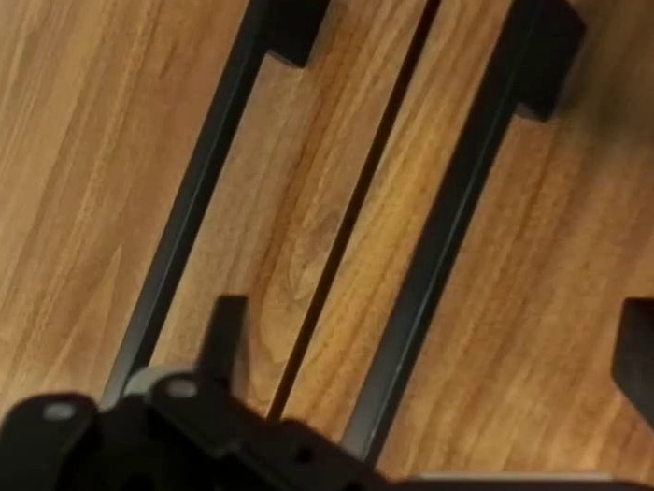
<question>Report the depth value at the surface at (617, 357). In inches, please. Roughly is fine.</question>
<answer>6</answer>
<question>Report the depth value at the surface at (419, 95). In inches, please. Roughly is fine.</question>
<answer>10</answer>
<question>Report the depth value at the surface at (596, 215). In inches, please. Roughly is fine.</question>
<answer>8</answer>
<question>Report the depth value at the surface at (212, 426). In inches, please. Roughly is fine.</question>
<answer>4</answer>
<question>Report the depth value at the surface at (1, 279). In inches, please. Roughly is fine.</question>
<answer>15</answer>
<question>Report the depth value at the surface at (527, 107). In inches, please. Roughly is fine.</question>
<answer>8</answer>
